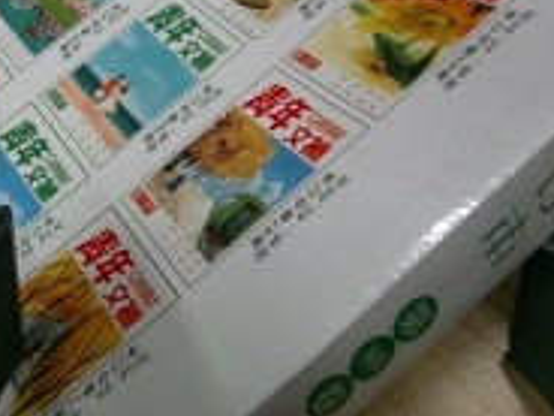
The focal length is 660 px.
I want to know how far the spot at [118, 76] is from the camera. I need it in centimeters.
10.9
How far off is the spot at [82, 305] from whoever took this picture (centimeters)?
8.8
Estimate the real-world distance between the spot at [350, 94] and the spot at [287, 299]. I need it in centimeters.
3.1
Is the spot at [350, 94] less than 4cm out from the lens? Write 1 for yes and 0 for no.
0
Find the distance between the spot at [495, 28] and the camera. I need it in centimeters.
9.2
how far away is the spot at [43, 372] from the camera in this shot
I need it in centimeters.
8.4
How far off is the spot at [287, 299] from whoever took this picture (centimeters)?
8.1
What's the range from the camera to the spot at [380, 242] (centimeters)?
8.1
